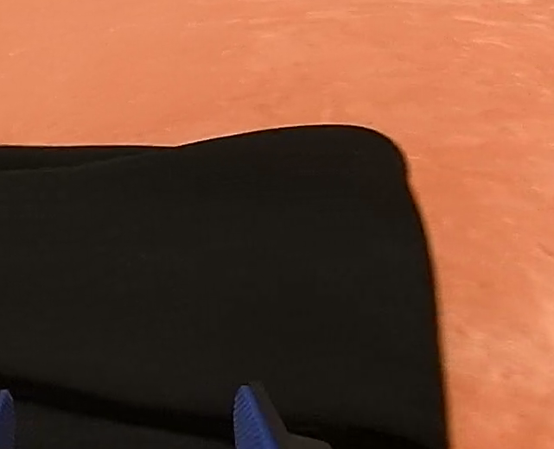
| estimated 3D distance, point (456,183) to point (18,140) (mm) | 281 |
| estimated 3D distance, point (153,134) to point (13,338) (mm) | 166 |
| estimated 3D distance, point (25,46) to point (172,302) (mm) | 366 |
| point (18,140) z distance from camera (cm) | 33.2 |
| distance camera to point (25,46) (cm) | 44.7 |
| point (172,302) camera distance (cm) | 21.0 |
